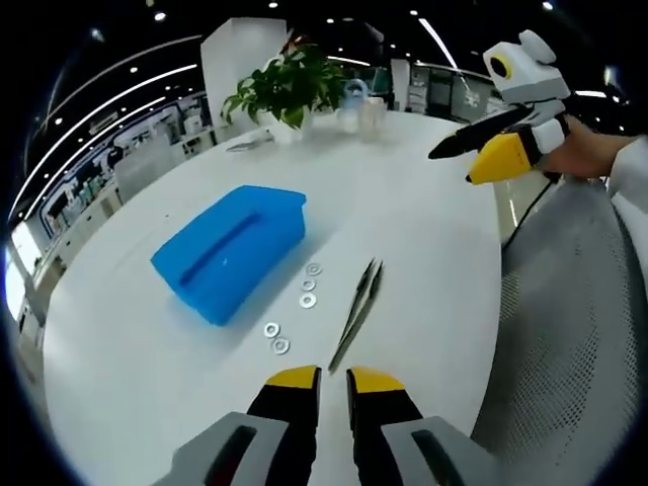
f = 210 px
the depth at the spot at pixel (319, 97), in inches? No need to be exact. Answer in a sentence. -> Seen from the camera, the spot at pixel (319, 97) lies at a depth of 19 inches.
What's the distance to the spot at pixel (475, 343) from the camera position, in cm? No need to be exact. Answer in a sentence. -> The camera is separated from the spot at pixel (475, 343) by 15 centimeters.
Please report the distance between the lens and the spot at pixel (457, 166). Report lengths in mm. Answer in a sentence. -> The estimated depth of the spot at pixel (457, 166) from the camera is 432 millimeters.
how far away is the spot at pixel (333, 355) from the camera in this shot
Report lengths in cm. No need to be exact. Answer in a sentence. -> The spot at pixel (333, 355) is at a depth of 16 centimeters.
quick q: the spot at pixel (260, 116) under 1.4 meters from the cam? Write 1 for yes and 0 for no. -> 1
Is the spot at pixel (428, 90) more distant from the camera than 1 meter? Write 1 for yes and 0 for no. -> 1
